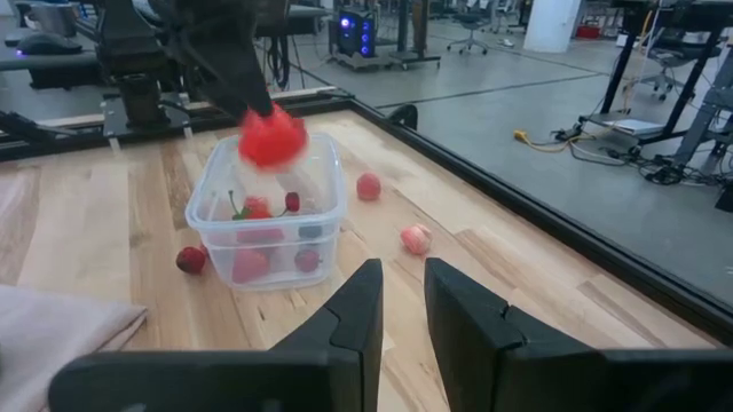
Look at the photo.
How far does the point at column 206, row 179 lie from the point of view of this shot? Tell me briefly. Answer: About 32 cm from the camera.
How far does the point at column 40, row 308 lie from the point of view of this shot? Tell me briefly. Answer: About 29 cm from the camera.
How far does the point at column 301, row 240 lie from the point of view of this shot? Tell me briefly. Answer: About 29 cm from the camera.
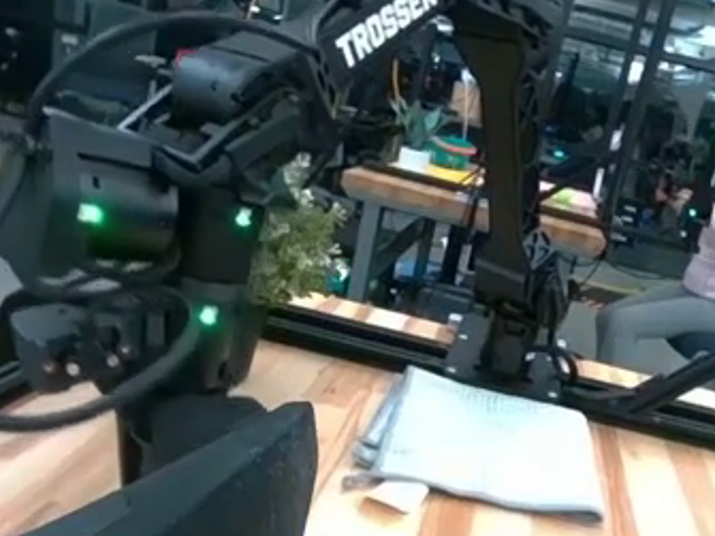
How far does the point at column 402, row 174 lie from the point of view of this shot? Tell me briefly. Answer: About 215 cm from the camera.
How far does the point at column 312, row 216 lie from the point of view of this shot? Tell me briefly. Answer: About 58 cm from the camera.
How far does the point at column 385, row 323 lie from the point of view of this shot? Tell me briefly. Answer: About 86 cm from the camera.
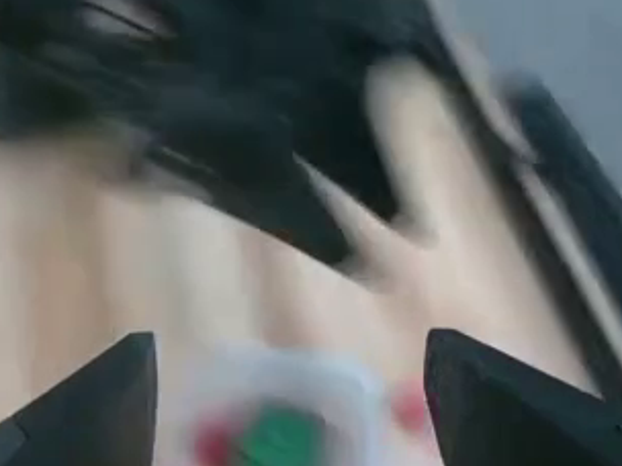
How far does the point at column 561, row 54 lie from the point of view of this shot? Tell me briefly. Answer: About 194 cm from the camera.
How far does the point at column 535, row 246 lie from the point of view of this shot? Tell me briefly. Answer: About 56 cm from the camera.
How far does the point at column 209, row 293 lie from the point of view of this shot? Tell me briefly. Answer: About 50 cm from the camera.
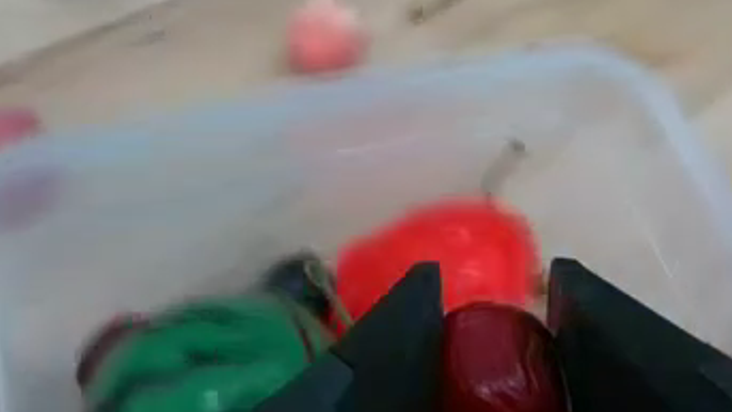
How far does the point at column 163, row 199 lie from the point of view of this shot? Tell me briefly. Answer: About 23 cm from the camera.
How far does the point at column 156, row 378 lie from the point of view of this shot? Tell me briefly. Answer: About 15 cm from the camera.
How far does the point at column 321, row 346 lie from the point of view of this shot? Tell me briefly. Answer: About 16 cm from the camera.
